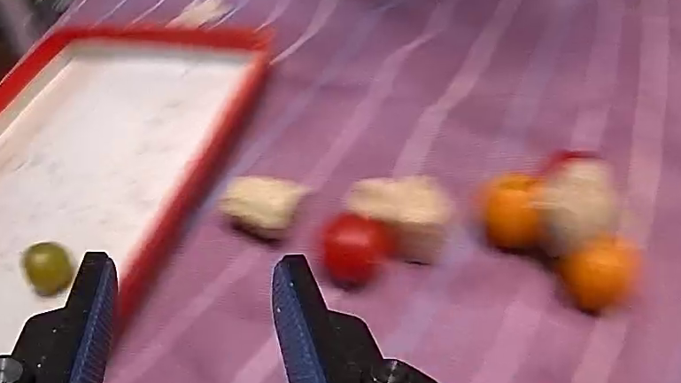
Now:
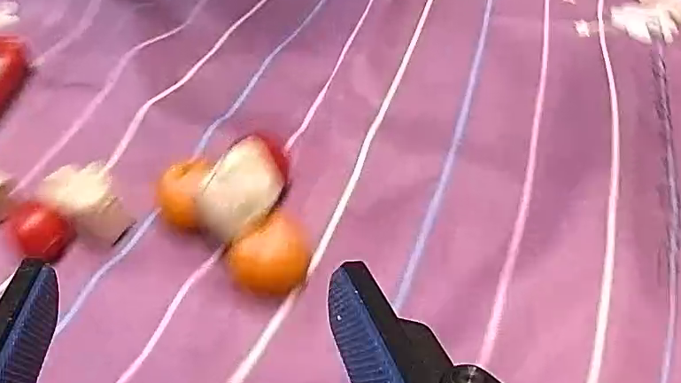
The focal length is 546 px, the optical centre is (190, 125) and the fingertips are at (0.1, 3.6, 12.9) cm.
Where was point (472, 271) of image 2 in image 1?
out of view
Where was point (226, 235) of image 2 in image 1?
[561, 252]
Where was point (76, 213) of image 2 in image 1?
[403, 227]
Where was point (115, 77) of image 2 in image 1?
[386, 83]
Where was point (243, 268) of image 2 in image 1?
[581, 285]
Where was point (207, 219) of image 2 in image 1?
[549, 235]
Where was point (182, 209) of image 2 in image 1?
[514, 225]
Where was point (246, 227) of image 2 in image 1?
[580, 244]
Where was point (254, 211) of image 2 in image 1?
[590, 228]
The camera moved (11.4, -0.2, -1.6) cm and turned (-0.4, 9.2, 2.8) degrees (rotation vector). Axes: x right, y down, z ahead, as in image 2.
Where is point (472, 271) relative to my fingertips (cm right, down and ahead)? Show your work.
Same point in image 1: out of view, so can't triangulate
Estimated depth ≈ 20.3 cm
Right of the camera ≈ 11.9 cm
Down from the camera ≈ 6.1 cm
From the fingertips = (right, down, depth) - fingertips = (11.9, 6.1, 20.3) - (0.1, 3.6, 12.9) = (11.8, 2.5, 7.4) cm
Would closing now pinch that exact spot? no
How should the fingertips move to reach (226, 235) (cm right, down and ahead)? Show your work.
Same point in image 1: (561, 252)
Lens distortion: too large to triangulate
Estimated depth ≈ 22.4 cm
Right of the camera = (x - centre x) · depth / focal length = (226 - 190) · 22.4 / 546 = 1.5 cm
Down from the camera = (y - centre y) · depth / focal length = (235 - 125) · 22.4 / 546 = 4.5 cm
From the fingertips = (right, down, depth) - fingertips = (1.5, 4.5, 22.4) - (0.1, 3.6, 12.9) = (1.4, 0.9, 9.5) cm
Would closing now pinch that exact spot? no
